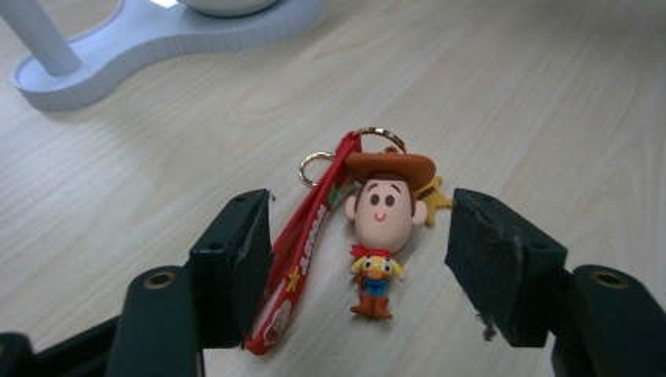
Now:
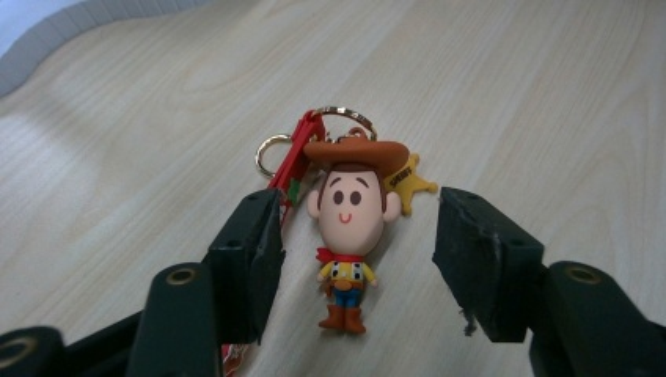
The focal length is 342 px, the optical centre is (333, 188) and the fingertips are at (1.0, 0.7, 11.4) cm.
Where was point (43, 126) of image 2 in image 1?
[118, 131]
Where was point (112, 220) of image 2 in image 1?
[171, 210]
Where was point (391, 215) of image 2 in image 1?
[419, 220]
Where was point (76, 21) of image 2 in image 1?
[155, 52]
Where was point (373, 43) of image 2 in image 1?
[403, 86]
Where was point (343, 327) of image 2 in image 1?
[372, 312]
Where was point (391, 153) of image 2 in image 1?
[421, 165]
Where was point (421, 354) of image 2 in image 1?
[442, 345]
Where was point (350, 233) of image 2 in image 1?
[383, 230]
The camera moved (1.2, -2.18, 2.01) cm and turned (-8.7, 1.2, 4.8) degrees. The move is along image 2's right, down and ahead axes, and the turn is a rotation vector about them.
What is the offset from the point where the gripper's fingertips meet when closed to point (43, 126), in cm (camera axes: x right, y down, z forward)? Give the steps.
Match in image 1: (118, 131)
Lens distortion: small
Corrected for the turn = (118, 131) rotated by (8.7, -1.2, -4.8) degrees = (94, 94)
Disparity in x = 94 - 43 = 51 px
Pixels from centre = 94 - 333 = -239 px
Depth = (focal length * move right - pixels from centre * move ahead) / disparity = (342 * 1.2 - (-239) * 2.01) / 51 = (410.4 - (-480.39)) / 51 = 890.79 / 51 = 17.5 cm
Right of the camera: about -15.0 cm
Down from the camera: about -3.2 cm
Offset = (right, down, depth) - fingertips = (-15.0, -3.2, 17.5) - (1.0, 0.7, 11.4) = (-16.0, -3.9, 6.1) cm
Would the fingertips close on that exact spot? no
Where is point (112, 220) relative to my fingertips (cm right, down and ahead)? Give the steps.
Match in image 1: (171, 210)
Lens distortion: small
Corrected for the turn = (171, 210) rotated by (8.7, -1.2, -4.8) degrees = (163, 172)
Disparity in x = 163 - 112 = 51 px
Pixels from centre = 163 - 333 = -170 px
Depth = (focal length * move right - pixels from centre * move ahead) / disparity = (342 * 1.2 - (-170) * 2.01) / 51 = (410.4 - (-341.7)) / 51 = 752.1 / 51 = 14.7 cm
Right of the camera = (x - centre x) * depth / focal length = (112 - 333) * 14.7 / 342 = -9.5 cm
Down from the camera = (y - centre y) * depth / focal length = (220 - 188) * 14.7 / 342 = 1.4 cm
Offset = (right, down, depth) - fingertips = (-9.5, 1.4, 14.7) - (1.0, 0.7, 11.4) = (-10.5, 0.7, 3.3) cm
Would the fingertips close on that exact spot? no
